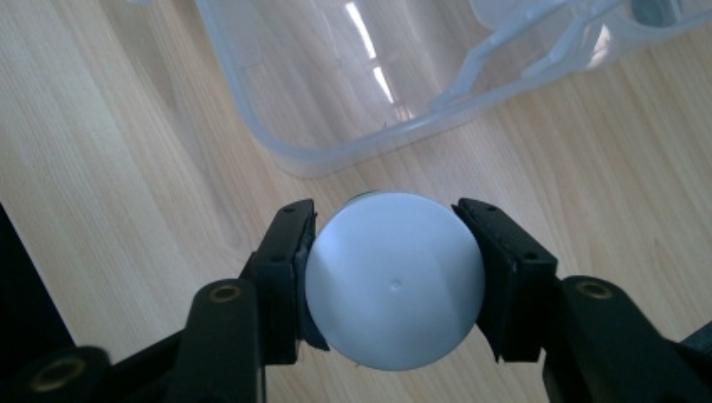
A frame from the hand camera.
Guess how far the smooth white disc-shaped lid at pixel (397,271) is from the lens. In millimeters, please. roughly 73 millimeters
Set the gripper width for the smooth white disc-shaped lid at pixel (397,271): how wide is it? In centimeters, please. roughly 3.7 centimeters
